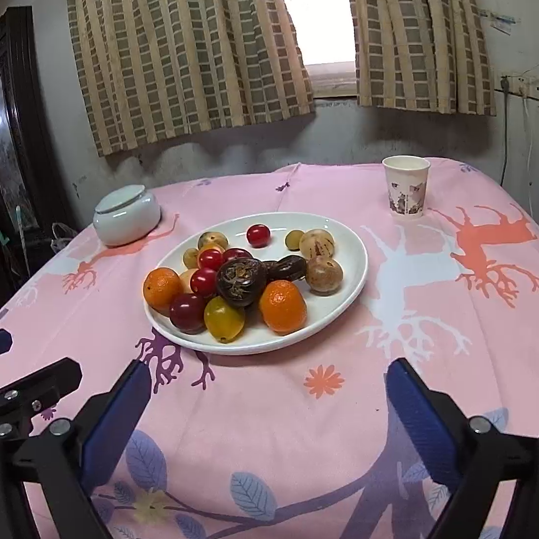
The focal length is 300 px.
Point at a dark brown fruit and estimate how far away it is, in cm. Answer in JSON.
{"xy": [240, 278], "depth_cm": 26.2}
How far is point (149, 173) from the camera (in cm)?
120.8
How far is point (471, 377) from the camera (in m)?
0.203
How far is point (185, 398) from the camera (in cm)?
24.7
